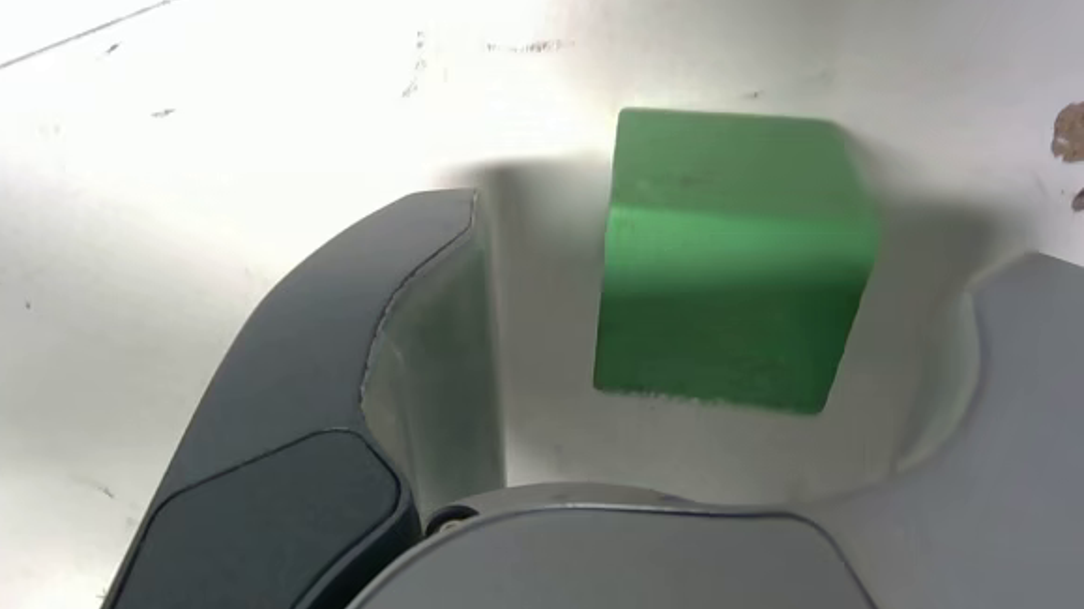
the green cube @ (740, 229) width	3.8 centimetres.
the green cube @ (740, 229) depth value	10.8 centimetres.
